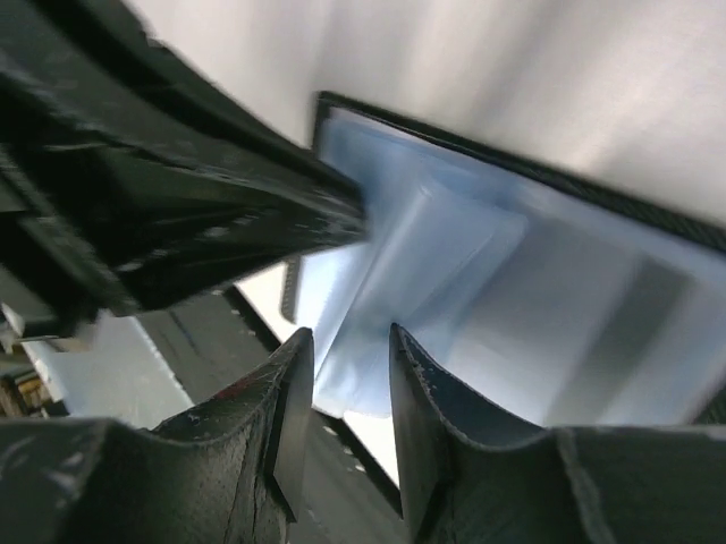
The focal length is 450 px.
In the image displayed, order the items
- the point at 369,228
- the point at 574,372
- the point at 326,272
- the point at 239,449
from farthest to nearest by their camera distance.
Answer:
the point at 326,272 → the point at 369,228 → the point at 574,372 → the point at 239,449

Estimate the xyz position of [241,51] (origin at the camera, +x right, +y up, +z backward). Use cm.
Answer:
(-5.3, 9.8, -19.2)

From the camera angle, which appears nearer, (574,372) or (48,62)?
(48,62)

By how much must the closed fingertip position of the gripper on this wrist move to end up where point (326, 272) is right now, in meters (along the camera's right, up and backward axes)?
(-0.011, 0.021, -0.033)

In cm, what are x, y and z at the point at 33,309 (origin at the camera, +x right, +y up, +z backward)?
(-8.9, -0.9, -11.9)

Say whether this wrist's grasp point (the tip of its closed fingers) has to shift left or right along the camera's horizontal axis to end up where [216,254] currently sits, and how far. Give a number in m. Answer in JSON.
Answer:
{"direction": "left", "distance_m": 0.044}

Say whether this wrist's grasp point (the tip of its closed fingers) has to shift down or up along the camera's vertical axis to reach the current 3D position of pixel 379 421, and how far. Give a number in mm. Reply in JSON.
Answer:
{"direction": "down", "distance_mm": 47}

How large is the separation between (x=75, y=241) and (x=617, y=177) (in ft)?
0.458

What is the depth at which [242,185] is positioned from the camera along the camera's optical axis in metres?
0.122

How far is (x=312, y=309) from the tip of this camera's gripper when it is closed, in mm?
51

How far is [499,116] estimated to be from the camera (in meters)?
0.128

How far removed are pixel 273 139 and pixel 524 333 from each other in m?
0.098

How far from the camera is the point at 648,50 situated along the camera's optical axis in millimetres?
101

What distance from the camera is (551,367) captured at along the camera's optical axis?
0.445 ft

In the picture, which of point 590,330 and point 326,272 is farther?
point 326,272

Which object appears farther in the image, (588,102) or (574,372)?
(574,372)

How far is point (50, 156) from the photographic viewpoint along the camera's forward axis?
0.102 m

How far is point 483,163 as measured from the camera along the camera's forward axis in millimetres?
131

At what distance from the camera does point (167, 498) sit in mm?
41

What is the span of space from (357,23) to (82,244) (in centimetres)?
11.1

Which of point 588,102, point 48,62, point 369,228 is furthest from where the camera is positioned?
point 369,228

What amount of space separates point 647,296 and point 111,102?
139mm

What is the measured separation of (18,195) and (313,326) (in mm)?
119

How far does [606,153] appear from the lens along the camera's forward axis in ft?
0.370

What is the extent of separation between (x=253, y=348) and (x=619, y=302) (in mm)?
193

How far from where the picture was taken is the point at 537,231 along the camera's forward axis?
129mm

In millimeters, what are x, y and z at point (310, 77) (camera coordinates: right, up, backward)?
(-20, 76, -170)
